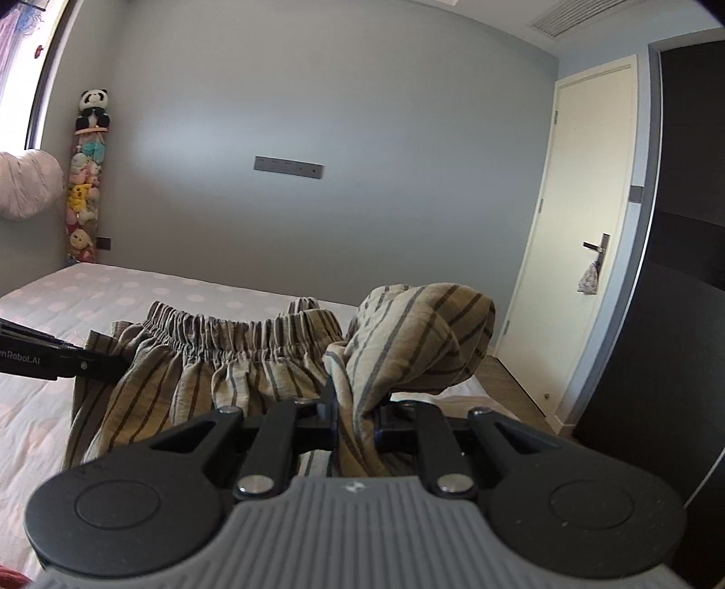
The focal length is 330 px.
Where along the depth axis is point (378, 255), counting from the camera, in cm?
216.3 cm

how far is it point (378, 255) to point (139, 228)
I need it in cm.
170.2 cm

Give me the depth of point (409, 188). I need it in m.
2.039 m

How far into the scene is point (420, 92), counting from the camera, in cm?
184.3 cm

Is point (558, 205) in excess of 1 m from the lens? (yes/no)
yes

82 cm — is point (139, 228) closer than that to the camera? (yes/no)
no

